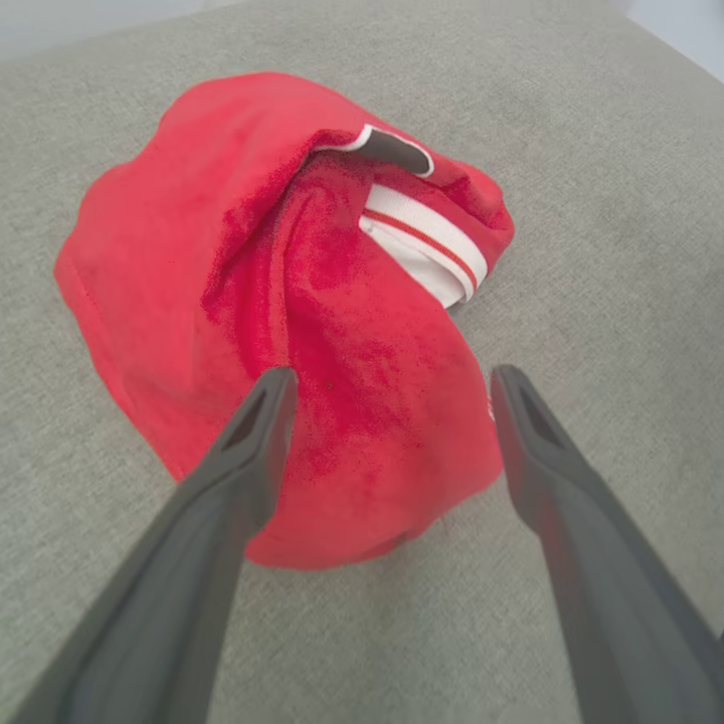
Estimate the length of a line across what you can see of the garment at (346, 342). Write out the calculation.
Physical span ≈ 19.5 cm
Edge pixels: (155, 134), (481, 489)
Span in the image = √((481 − 155)² + (489 − 134)²) = 482 px
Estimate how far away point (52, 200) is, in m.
0.231
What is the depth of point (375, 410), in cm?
16.1
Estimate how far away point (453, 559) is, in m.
0.195
